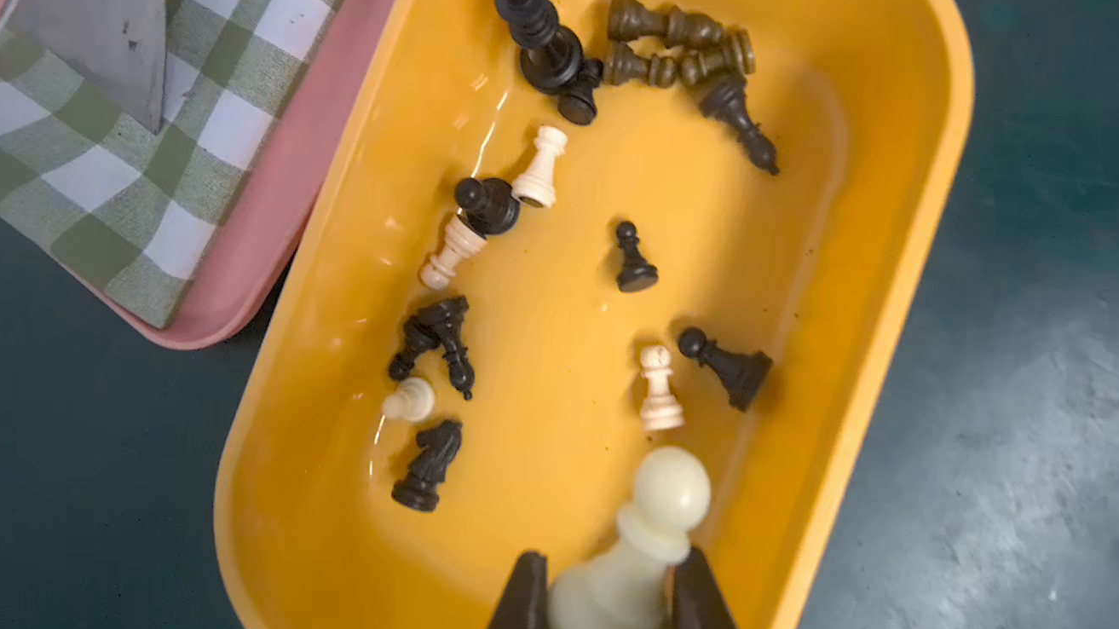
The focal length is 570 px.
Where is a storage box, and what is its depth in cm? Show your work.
Location: (936, 39)
Endpoints: (311, 220), (869, 417)
Size in pixels = sqrt((869 - 311)^2 + (417 - 220)^2) = 592 px
True size ≈ 16.2 cm
Distance from the camera = focal length * true size / size in pixels = 570 * 16.2 / 592 = 15.6 cm
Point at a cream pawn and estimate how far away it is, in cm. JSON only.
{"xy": [614, 622], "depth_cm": 8.6}
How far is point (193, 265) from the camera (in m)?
0.231
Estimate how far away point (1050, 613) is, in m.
0.192
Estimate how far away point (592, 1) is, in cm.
22.5
